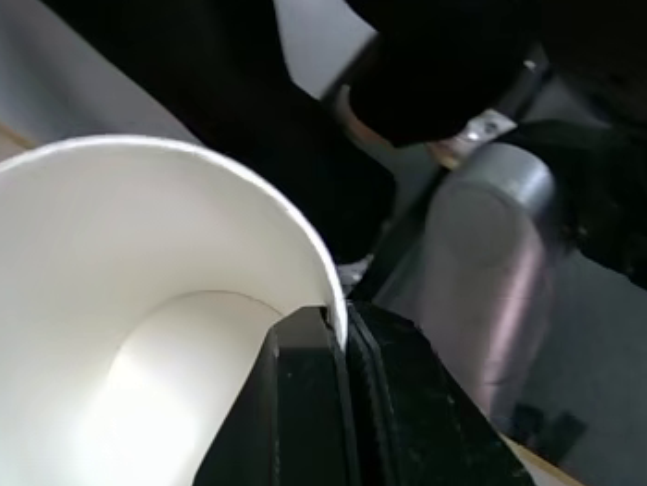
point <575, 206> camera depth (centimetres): 39.2
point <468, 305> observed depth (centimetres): 44.6
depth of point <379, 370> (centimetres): 7.5
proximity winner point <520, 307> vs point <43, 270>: point <43, 270>
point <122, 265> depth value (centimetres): 13.3
